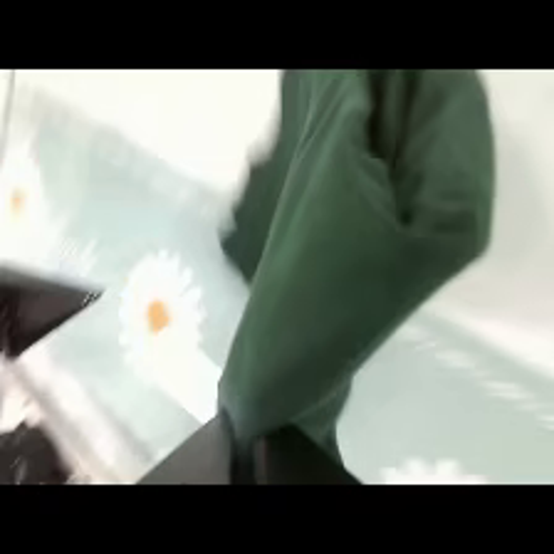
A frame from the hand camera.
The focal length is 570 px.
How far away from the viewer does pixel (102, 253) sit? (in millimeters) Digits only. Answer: 609
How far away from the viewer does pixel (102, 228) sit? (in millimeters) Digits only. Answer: 605
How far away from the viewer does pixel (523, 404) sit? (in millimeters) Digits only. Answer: 329
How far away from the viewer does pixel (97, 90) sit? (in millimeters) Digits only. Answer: 584
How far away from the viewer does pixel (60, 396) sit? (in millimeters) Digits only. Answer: 693
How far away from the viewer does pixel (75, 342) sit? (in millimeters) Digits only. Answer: 660
